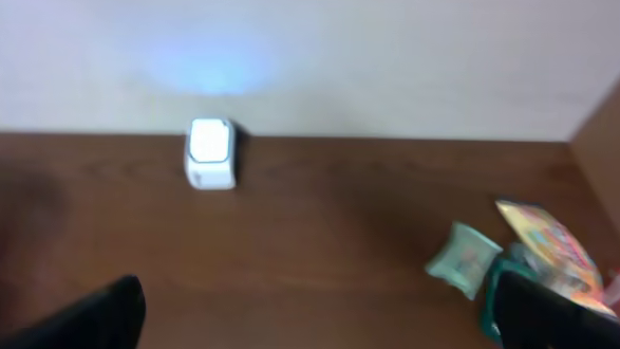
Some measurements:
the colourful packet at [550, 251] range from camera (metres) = 0.55
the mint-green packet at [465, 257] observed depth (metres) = 0.59
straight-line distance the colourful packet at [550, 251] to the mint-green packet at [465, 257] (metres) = 0.13
